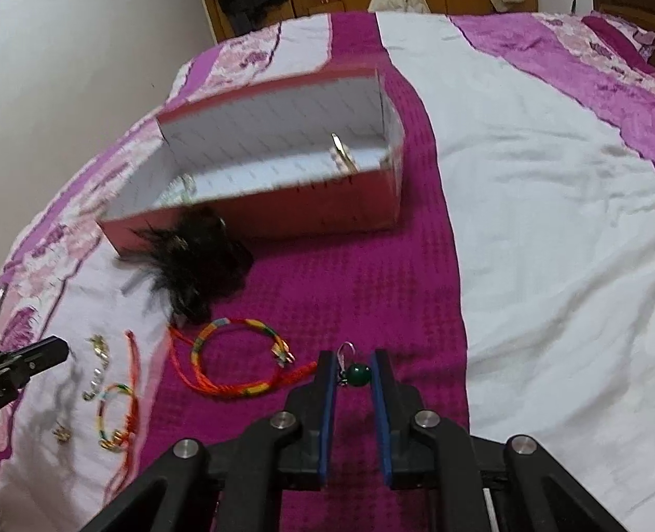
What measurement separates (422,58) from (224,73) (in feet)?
2.32

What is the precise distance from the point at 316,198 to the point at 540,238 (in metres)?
0.15

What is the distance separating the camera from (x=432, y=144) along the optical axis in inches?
11.26

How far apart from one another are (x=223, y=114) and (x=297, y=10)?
2946mm

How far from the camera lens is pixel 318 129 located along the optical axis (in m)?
0.33

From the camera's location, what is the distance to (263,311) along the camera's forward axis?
0.623 feet

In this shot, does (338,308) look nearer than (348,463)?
No

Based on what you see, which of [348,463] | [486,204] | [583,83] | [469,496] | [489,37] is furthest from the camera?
[489,37]

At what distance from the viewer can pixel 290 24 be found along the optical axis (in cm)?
101.4

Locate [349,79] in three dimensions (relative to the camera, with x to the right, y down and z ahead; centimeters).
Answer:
(1.8, -18.7, 27.9)

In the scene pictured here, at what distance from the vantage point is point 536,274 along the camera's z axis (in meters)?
0.16

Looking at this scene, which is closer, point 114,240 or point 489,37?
point 114,240

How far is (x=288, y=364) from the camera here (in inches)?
6.36

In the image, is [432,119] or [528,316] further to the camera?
[432,119]

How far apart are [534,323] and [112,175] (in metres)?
0.61

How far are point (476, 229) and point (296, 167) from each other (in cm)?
18.8

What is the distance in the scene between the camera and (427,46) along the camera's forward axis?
77.4cm

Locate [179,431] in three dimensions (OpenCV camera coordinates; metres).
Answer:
(-0.084, 0.090, 0.146)

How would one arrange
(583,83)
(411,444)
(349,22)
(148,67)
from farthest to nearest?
(148,67) → (349,22) → (583,83) → (411,444)

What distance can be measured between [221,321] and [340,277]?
7.8 centimetres

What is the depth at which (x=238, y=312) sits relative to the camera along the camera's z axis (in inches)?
7.62

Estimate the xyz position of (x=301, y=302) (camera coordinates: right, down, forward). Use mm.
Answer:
(-16, 22, 189)

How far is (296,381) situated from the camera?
155 millimetres
